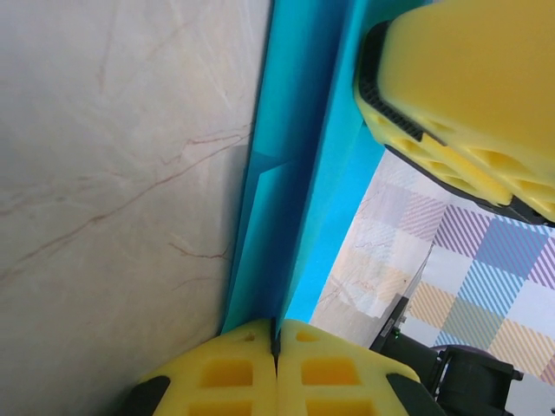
distance from camera to the surface at [263, 207]? Tell me briefly. Approximately 7.2 cm.
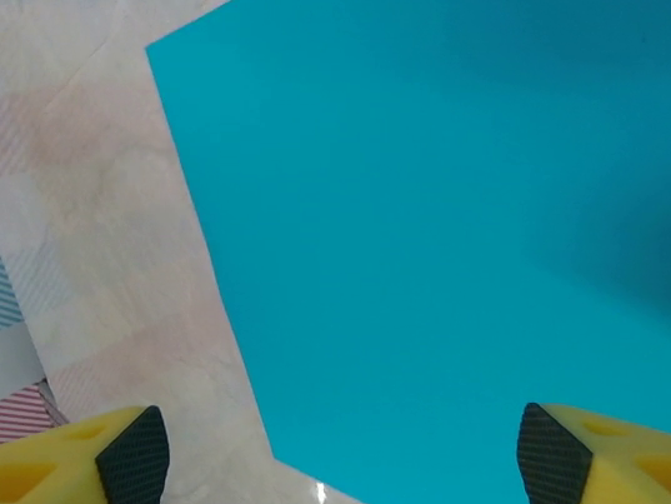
distance from camera to the surface at [665, 464]? Tell me briefly. Approximately 7.0 cm.
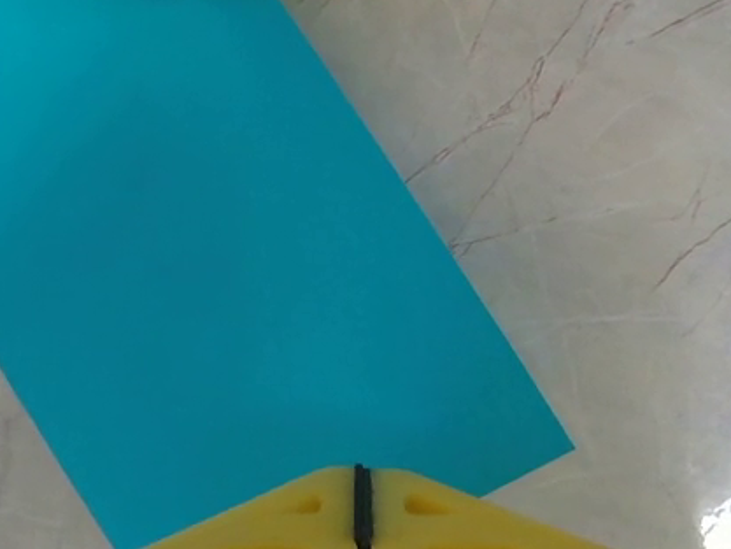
distance from camera to the surface at [67, 188]? Tell me briefly. Approximately 13.6 cm.
